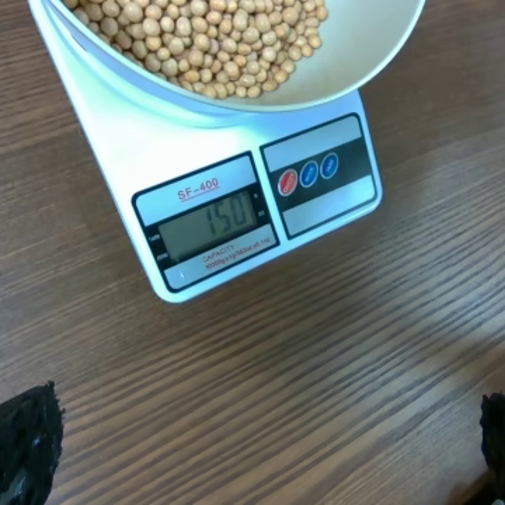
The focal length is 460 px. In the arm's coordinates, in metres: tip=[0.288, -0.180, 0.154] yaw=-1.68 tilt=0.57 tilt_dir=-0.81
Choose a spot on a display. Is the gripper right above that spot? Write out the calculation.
Display: pixel (199, 230)
Spot straight below the gripper: (163, 305)
Gap right in the image ≈ 0.016 m
Gap up in the image ≈ 0.041 m
Image right, in the arm's axes = (cos(yaw), sin(yaw)) = (cos(-1.68), sin(-1.68)) = (-0.109, -0.994)
Image up, in the arm's axes = (-sin(yaw), cos(yaw)) = (0.994, -0.109)
Move = gap right · image right + gap up · image up = 0.016 · (-0.109, -0.994) + 0.041 · (0.994, -0.109) = (0.039, -0.020) m
New position = tip + move = (0.288, -0.180) + (0.039, -0.020) = (0.327, -0.200) m
Distance to move = √(0.039² + (-0.020)²) = 0.044 m
Lined up (within 0.02 m)? 0.044 ≥ 0.02, so no
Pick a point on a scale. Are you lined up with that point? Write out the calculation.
Scale: pixel (236, 183)
Spot straight below the gripper: (163, 305)
Gap right in the image ≈ 0.035 m
Gap up in the image ≈ 0.067 m
Image right, in the arm's axes = (cos(yaw), sin(yaw)) = (cos(-1.68), sin(-1.68)) = (-0.109, -0.994)
Image up, in the arm's axes = (-sin(yaw), cos(yaw)) = (0.994, -0.109)
Move = gap right · image right + gap up · image up = 0.035 · (-0.109, -0.994) + 0.067 · (0.994, -0.109) = (0.063, -0.042) m
New position = tip + move = (0.288, -0.180) + (0.063, -0.042) = (0.351, -0.222) m
Distance to move = √(0.063² + (-0.042)²) = 0.076 m
Lined up (within 0.02 m)? 0.076 ≥ 0.02, so no
